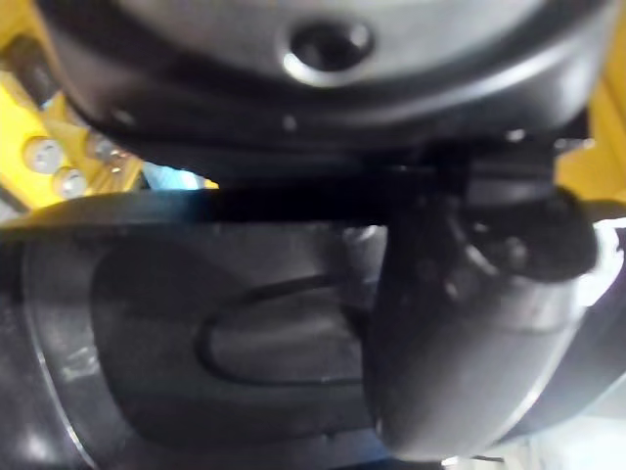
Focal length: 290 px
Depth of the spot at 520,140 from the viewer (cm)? roughly 4.6 centimetres
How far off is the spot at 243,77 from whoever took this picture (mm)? roughly 54 millimetres
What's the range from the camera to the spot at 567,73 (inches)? roughly 1.6 inches
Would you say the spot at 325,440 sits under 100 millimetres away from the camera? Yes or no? no
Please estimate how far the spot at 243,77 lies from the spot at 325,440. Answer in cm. roughly 22.4 centimetres
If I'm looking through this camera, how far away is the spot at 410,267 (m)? roughly 0.052 metres
